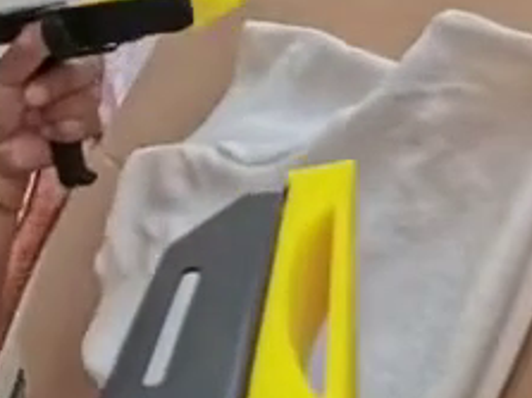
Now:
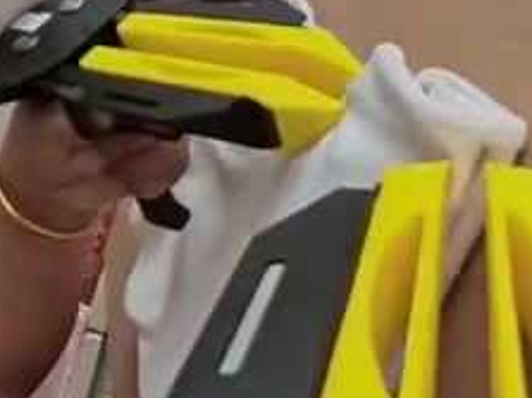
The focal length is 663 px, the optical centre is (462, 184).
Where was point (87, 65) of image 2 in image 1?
moved
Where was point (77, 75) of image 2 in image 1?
moved
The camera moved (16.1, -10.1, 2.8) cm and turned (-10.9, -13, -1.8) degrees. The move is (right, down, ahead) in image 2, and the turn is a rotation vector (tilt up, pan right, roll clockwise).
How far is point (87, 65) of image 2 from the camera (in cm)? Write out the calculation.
Match in image 1: it moved, so can't triangulate
Depth by eye ≈ 34.2 cm
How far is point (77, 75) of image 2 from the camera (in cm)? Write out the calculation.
Match in image 1: it moved, so can't triangulate
Depth by eye ≈ 33.8 cm
